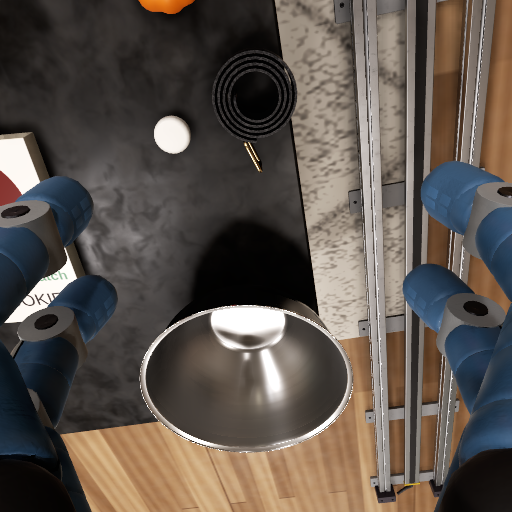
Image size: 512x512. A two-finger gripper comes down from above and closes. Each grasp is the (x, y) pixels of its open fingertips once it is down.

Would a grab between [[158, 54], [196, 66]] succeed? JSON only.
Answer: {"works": false, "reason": "misses"}

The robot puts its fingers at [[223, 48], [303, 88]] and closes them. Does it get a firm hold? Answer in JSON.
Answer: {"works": true}

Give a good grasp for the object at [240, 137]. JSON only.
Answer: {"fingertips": [[207, 89], [280, 132]]}

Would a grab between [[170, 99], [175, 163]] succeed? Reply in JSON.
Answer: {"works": true}

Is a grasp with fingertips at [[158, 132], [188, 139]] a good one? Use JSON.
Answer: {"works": false, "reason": "too_narrow"}

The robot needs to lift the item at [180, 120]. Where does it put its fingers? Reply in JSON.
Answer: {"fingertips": [[149, 116], [197, 149]]}

